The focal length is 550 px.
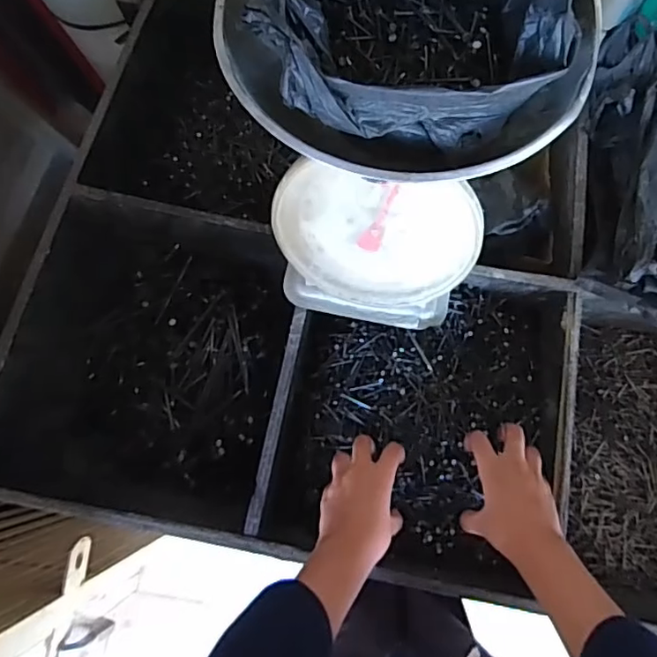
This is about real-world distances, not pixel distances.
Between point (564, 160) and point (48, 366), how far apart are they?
2.173ft

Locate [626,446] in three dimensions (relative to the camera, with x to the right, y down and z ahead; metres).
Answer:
(0.363, 0.134, 0.678)

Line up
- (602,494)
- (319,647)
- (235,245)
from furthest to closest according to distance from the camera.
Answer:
(235,245)
(602,494)
(319,647)

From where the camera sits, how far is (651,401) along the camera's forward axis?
686 mm

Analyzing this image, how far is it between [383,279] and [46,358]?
40.7cm

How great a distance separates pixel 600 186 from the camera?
60.7 centimetres

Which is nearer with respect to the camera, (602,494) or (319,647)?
(319,647)

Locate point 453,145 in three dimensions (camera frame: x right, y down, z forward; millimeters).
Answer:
(76, -110, 310)

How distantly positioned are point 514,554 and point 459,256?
0.824ft

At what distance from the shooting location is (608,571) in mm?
663

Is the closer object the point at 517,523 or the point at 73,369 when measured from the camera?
the point at 517,523

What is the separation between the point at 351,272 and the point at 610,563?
1.476ft

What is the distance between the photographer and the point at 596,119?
0.594m

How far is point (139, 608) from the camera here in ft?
4.241

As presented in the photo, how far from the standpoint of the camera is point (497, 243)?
2.084 feet

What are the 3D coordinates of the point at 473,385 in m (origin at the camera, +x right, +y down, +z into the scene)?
(0.164, 0.056, 0.625)

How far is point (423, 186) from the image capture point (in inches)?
17.55

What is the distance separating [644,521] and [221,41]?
0.674 meters

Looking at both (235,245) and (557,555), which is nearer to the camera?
(557,555)

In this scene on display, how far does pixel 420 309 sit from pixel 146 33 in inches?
20.25

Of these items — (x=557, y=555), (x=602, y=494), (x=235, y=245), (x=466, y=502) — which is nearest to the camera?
(x=557, y=555)

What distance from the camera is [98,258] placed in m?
0.736

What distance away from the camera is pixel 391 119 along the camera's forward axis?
295mm
